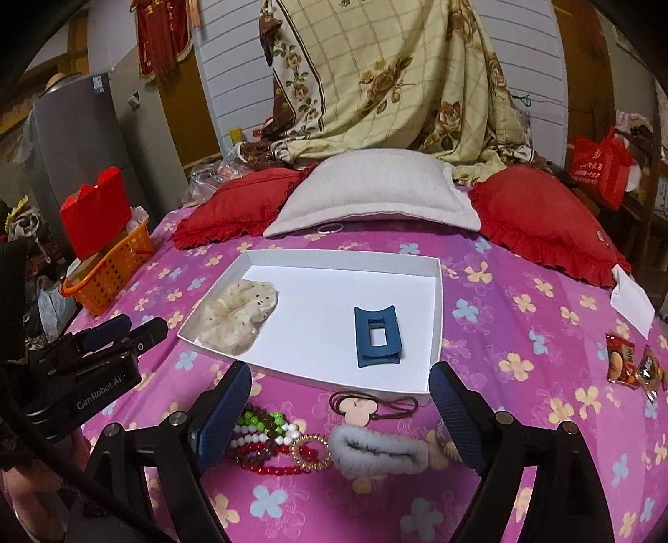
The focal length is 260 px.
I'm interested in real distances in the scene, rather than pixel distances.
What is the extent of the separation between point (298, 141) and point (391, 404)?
0.944m

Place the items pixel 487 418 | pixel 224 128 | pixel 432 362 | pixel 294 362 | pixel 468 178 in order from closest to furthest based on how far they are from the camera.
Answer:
pixel 487 418 → pixel 432 362 → pixel 294 362 → pixel 468 178 → pixel 224 128

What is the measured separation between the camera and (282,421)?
0.756 feet

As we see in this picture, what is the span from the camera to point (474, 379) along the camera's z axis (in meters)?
0.238

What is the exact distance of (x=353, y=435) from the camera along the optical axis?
0.596 ft

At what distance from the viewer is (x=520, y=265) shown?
0.351 m

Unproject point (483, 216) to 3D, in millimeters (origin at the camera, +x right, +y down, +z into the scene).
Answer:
(291, -159, 434)

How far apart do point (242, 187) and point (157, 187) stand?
4.556 feet

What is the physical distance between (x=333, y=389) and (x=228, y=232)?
0.479m

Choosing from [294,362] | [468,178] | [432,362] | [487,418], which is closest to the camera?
[487,418]

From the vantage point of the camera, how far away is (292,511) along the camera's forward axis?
17.1 centimetres

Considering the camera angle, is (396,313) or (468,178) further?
(468,178)

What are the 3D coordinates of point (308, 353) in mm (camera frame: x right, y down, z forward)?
(-33, 68, 300)

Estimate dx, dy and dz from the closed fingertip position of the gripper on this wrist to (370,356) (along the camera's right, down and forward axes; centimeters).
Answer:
(3.4, 2.4, 12.8)

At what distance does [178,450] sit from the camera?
0.056 m

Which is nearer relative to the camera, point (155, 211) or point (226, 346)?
point (226, 346)

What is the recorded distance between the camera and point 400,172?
448 mm

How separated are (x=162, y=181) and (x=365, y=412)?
6.186ft

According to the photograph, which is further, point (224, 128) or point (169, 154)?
point (169, 154)

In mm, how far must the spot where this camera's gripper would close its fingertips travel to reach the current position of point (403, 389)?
150

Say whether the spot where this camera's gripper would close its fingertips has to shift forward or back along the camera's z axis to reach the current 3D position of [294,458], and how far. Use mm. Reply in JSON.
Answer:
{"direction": "forward", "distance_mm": 68}

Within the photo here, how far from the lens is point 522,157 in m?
0.694

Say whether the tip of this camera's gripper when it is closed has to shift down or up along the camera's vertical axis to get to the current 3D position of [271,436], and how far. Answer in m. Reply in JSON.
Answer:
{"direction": "down", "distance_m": 0.097}

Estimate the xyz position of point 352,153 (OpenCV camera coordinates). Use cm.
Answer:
(4.0, -35.1, 56.0)

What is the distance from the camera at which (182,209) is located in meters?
0.830

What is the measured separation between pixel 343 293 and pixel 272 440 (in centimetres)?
22.1

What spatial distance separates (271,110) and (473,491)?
1.403 metres
